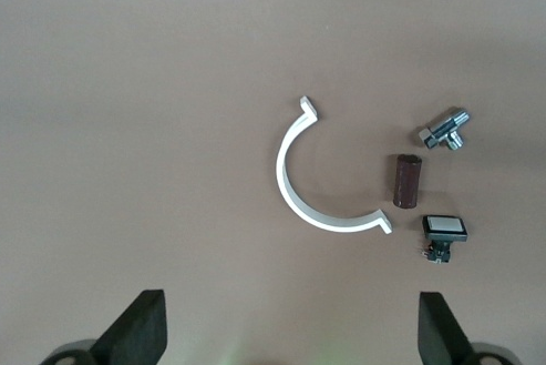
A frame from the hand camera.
1. Check whether the white curved clamp at [311, 215] sits less than 82 cm away from the jaw tips. Answer in JSON.
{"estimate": true}
